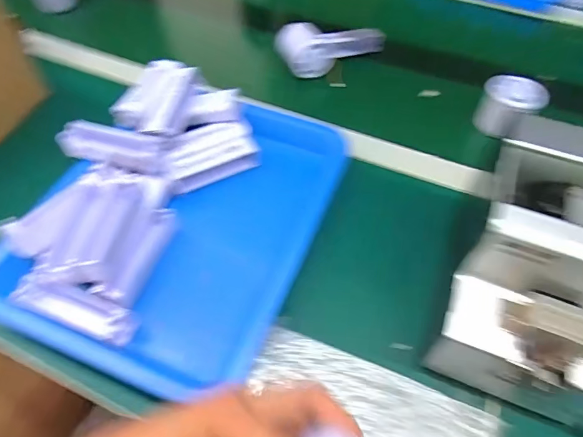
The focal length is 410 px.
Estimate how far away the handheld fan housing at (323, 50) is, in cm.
61.0
